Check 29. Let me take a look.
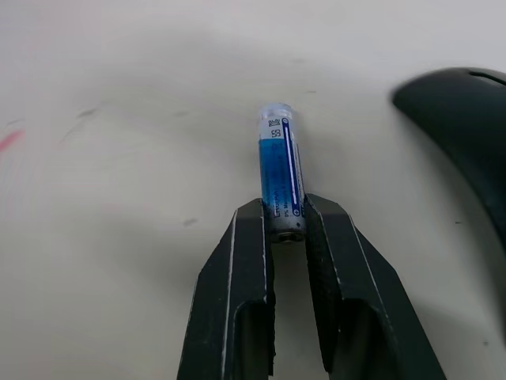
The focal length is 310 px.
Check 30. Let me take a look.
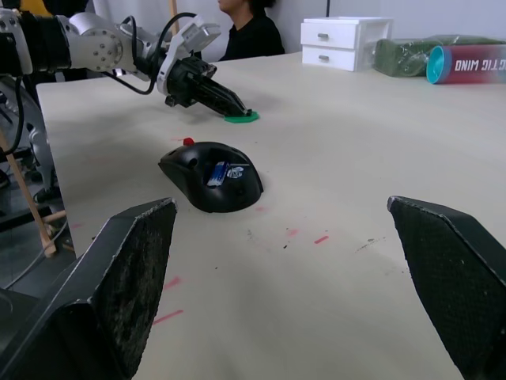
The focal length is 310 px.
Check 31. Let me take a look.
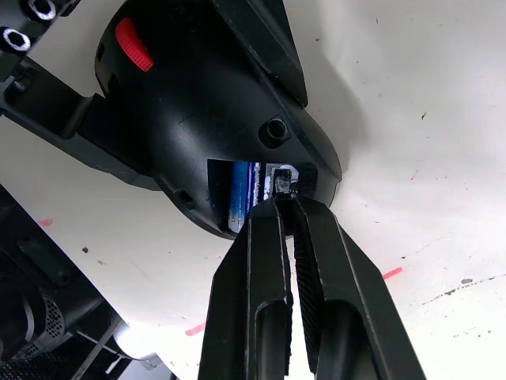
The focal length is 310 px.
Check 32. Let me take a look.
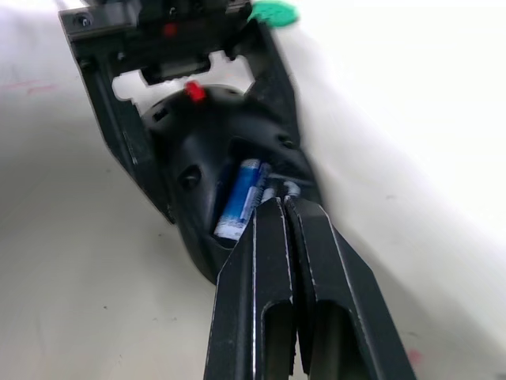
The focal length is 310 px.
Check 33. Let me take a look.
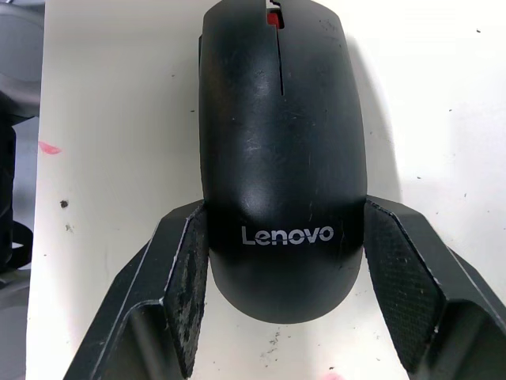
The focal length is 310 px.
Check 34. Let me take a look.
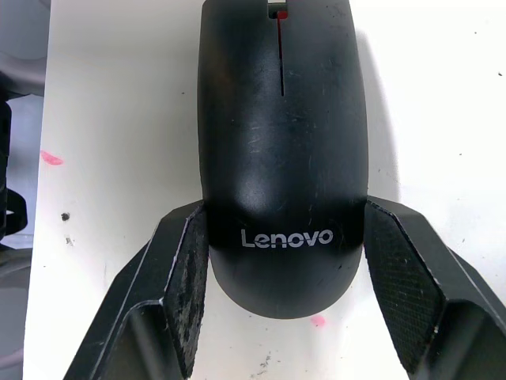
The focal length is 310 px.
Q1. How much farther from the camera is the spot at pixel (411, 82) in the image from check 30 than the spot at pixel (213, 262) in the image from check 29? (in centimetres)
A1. 52.9 centimetres

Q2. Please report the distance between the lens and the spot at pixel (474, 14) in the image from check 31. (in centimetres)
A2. 10.2 centimetres

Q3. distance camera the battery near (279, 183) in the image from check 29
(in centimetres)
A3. 9.7 centimetres

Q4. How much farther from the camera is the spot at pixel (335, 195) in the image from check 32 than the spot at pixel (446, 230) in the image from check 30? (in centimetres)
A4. 7.1 centimetres

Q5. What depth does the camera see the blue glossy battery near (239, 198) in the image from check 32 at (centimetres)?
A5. 11.5 centimetres

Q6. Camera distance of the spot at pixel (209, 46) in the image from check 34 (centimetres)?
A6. 9.7 centimetres

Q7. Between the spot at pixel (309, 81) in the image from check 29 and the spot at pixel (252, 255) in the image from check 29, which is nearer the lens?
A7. The spot at pixel (252, 255) in the image from check 29

